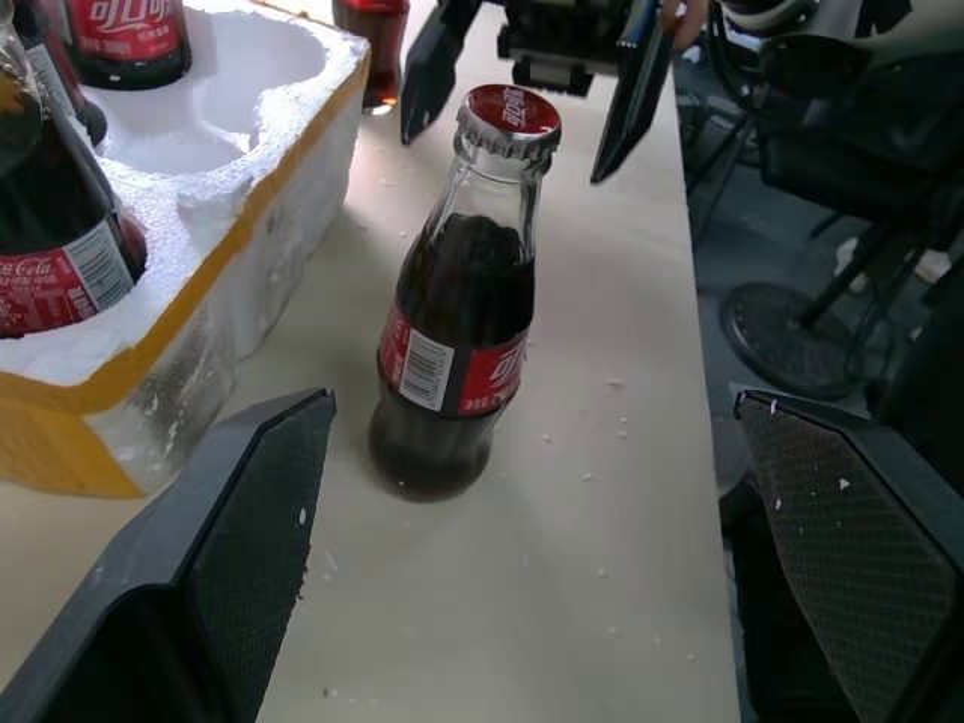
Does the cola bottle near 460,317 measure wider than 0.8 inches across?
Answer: yes
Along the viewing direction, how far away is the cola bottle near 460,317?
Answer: 18.3 centimeters or so.
